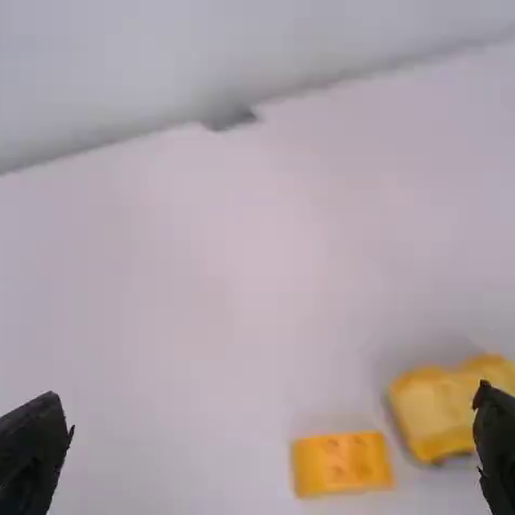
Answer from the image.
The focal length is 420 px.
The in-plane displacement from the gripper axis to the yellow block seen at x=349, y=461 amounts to 49 mm right and 149 mm down.
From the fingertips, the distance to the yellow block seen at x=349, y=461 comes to 189 mm.
